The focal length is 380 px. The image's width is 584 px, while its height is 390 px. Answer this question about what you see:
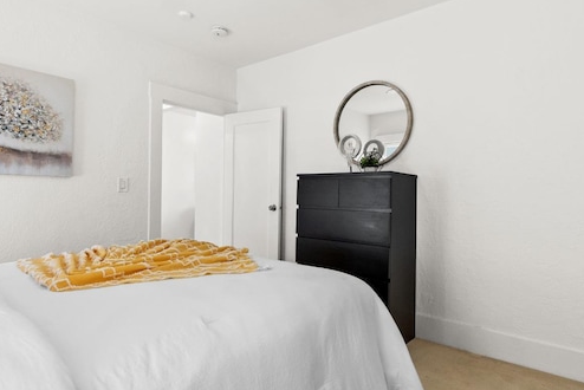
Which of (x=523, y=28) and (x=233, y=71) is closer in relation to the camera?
(x=523, y=28)

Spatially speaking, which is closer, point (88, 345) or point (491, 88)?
point (88, 345)

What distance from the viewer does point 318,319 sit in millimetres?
1255

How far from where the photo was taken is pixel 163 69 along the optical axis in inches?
139

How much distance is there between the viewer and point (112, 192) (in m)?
3.20

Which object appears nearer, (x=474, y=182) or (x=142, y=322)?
(x=142, y=322)

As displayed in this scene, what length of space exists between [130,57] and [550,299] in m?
3.62

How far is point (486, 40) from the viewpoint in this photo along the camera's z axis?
2.55 meters

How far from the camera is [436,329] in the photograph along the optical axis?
2.77 metres

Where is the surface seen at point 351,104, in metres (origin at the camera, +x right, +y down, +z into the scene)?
(0.51, -0.77, 3.25)

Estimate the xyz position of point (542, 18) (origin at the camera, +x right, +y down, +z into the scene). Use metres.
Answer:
(1.57, -1.11, 2.33)

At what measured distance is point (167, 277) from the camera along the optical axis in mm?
1497

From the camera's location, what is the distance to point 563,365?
7.34 feet

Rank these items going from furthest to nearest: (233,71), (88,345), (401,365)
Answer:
(233,71)
(401,365)
(88,345)

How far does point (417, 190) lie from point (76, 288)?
2.30 metres

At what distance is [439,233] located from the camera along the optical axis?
2.76 meters

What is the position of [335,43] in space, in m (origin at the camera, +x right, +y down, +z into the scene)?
(0.39, -1.36, 3.40)

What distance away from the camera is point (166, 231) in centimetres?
553

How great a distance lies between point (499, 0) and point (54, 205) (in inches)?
135

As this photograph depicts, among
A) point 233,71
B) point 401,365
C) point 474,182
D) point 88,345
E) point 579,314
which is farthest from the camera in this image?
point 233,71

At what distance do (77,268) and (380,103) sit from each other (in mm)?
2399

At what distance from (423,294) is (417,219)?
1.86 ft

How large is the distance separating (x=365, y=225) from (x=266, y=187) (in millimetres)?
1498
